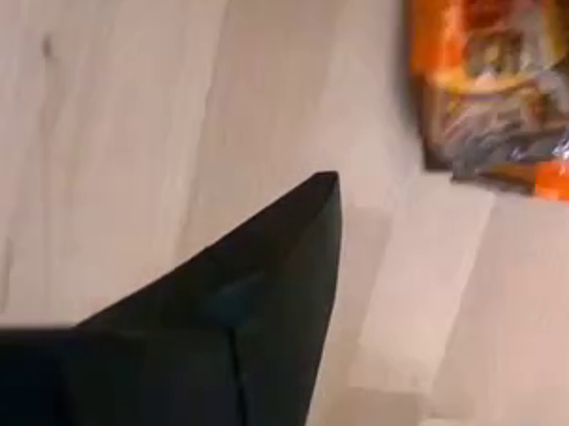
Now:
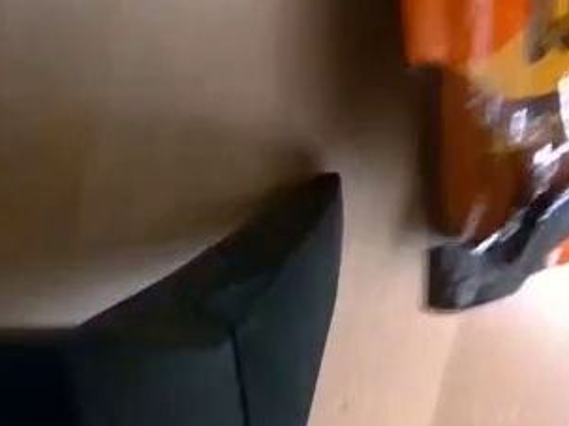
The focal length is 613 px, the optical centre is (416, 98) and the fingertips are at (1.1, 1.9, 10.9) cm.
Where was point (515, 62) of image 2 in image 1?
[459, 82]
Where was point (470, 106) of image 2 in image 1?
[439, 95]
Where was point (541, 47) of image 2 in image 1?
[479, 72]
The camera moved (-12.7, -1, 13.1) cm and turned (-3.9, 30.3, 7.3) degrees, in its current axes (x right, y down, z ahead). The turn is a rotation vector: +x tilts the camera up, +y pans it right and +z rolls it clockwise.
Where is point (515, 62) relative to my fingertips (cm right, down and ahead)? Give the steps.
In image 1: (459, 82)
Lens distortion: small
Corrected for the turn = (459, 82) rotated by (3.9, -30.3, -7.3) degrees = (108, 52)
Parallax in x = 108 - 515 = -407 px
Pixels from centre = 108 - 416 = -308 px
Depth = (focal length · move right - pixels from centre · move ahead) / parallax = (613 · (-12.7) - (-308) · 13.1) / (-407) = (-7785.1 - (-4034.8)) / (-407) = -3750.3 / (-407) = 9.2 cm
Right of the camera = (x - centre x) · depth / focal length = (515 - 416) · 9.2 / 613 = 1.5 cm
Down from the camera = (y - centre y) · depth / focal length = (62 - 98) · 9.2 / 613 = -0.5 cm
Offset = (right, down, depth) - fingertips = (1.5, -0.5, 9.2) - (1.1, 1.9, 10.9) = (0.4, -2.4, -1.7) cm
If I closed now, would that point be between the fingertips? no
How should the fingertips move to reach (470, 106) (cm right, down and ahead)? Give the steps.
In image 1: (439, 95)
Lens distortion: small
Corrected for the turn = (439, 95) rotated by (3.9, -30.3, -7.3) degrees = (85, 69)
Parallax in x = 85 - 470 = -385 px
Pixels from centre = 85 - 416 = -331 px
Depth = (focal length · move right - pixels from centre · move ahead) / parallax = (613 · (-12.7) - (-331) · 13.1) / (-385) = (-7785.1 - (-4336.1)) / (-385) = -3449 / (-385) = 9.0 cm
Right of the camera = (x - centre x) · depth / focal length = (470 - 416) · 9.0 / 613 = 0.8 cm
Down from the camera = (y - centre y) · depth / focal length = (106 - 98) · 9.0 / 613 = 0.1 cm
Offset = (right, down, depth) - fingertips = (0.8, 0.1, 9.0) - (1.1, 1.9, 10.9) = (-0.3, -1.8, -1.9) cm
If I closed now, would that point be between the fingertips? no
